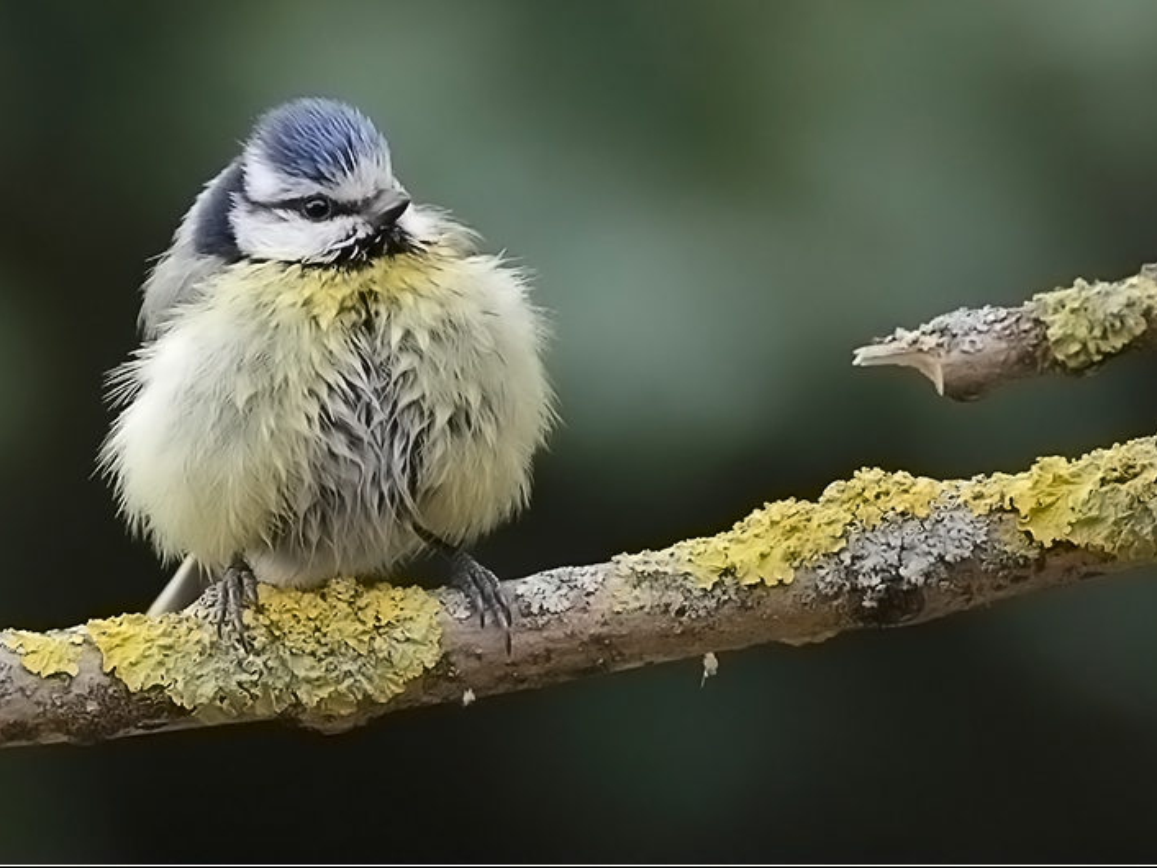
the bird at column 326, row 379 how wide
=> Around 59 mm across.
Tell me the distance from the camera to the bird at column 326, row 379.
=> Looks like 347 mm.
